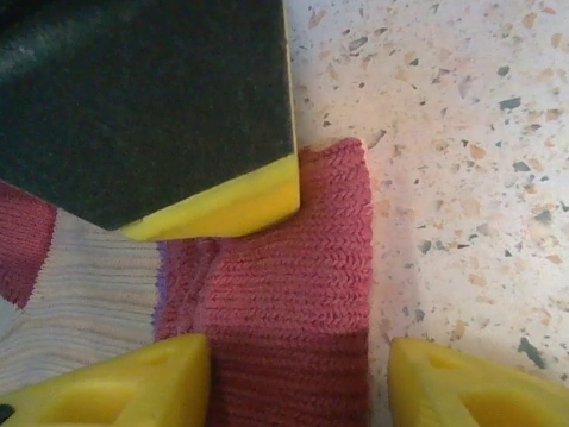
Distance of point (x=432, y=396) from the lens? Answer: 6.8 centimeters.
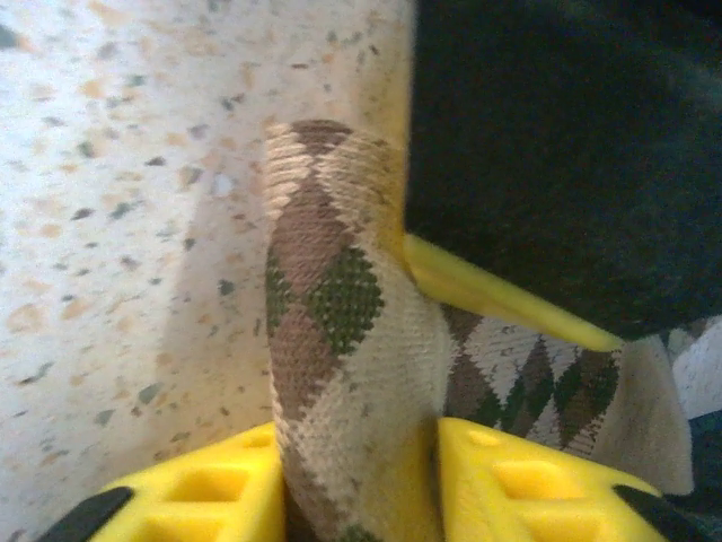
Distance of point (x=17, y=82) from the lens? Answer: 6.3 centimeters.
